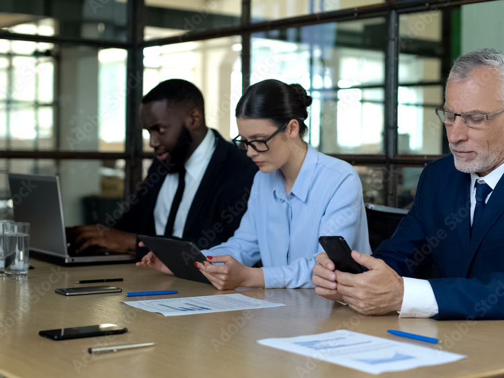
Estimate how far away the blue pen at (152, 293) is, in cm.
190.4
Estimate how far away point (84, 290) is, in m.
1.935
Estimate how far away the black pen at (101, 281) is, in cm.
214.3
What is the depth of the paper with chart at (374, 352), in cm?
125.8
